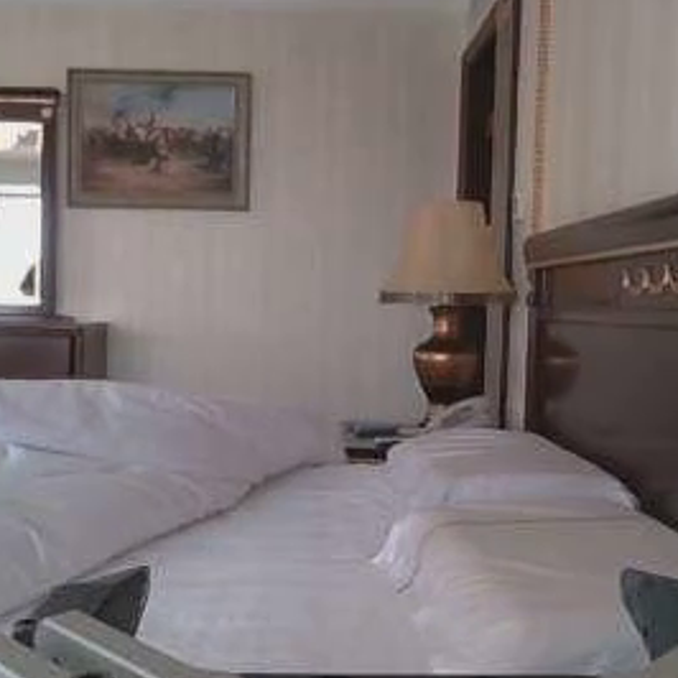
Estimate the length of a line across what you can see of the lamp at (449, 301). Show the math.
Actual size ≈ 55.4 cm
Edges: (415, 213), (480, 379)
Apparent size = √((480 − 415)² + (379 − 213)²) = 178 px
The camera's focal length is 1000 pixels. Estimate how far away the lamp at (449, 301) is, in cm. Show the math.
Distance from the camera = focal length × actual size ÷ apparent size = 1000 × 55.4 ÷ 178 = 311.2 cm
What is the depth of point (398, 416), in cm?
441.6
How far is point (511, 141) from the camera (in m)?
3.230
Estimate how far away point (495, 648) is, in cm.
100.0
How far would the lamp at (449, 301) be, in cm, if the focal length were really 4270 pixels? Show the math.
Distance from the camera = focal length × actual size ÷ apparent size = 4270 × 55.4 ÷ 178 = 1329.0 cm
